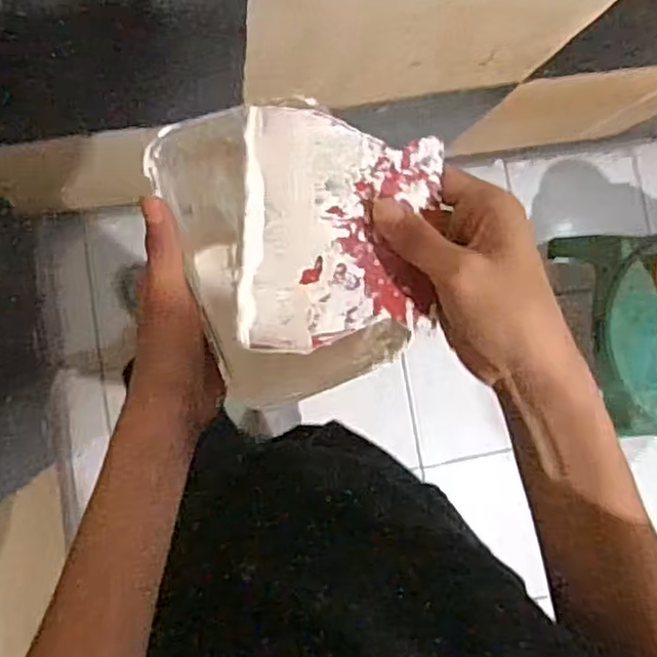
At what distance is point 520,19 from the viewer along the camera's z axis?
0.72 meters

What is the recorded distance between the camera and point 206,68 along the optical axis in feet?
2.19

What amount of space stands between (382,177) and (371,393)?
109.0 cm

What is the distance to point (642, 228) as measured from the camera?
57.72 inches

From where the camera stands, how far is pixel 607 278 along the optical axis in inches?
49.26

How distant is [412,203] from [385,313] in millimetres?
60

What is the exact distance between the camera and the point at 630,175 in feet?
4.69

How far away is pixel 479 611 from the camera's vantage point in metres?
0.43

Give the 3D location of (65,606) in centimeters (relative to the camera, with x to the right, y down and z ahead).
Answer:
(-13.7, 14.1, 37.7)

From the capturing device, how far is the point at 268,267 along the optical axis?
35.9cm

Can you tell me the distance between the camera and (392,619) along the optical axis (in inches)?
16.97

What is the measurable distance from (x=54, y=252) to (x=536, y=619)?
772mm

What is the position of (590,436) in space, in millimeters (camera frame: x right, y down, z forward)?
(132, 52, 364)

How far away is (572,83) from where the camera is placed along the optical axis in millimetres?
1273

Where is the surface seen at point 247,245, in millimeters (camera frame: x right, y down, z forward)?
(-42, -44, 355)
